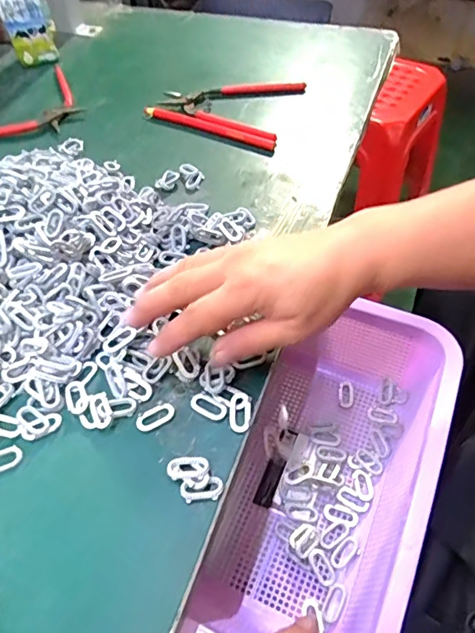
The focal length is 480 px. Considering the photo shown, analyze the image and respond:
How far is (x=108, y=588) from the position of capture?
259mm

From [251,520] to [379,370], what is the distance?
0.165 m

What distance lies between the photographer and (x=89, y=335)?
0.339m

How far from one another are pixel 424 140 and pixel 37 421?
108.1 cm

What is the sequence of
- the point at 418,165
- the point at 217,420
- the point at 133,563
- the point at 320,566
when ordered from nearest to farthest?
the point at 133,563, the point at 217,420, the point at 320,566, the point at 418,165

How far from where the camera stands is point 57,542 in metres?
0.274

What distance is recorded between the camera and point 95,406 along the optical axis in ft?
1.032

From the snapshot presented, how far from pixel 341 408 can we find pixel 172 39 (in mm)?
548

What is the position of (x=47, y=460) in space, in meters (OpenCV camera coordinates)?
(-0.119, 0.090, 0.302)

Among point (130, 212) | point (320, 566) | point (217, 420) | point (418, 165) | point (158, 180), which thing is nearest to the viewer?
point (217, 420)

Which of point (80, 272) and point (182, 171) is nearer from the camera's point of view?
point (80, 272)

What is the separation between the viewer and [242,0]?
1.721 m

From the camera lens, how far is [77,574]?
0.263 metres

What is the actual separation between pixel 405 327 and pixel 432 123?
87.4 cm

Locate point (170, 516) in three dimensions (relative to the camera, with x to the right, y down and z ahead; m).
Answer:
(-0.039, 0.115, 0.277)

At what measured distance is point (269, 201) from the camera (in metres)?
0.439

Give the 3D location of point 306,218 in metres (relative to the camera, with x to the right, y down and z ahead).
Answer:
(0.061, -0.086, 0.426)

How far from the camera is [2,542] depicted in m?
0.274

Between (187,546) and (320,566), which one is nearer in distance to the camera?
(187,546)

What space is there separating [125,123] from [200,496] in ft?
1.386

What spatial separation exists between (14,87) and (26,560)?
0.557 metres

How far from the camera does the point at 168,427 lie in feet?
1.010

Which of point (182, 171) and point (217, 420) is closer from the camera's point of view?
point (217, 420)
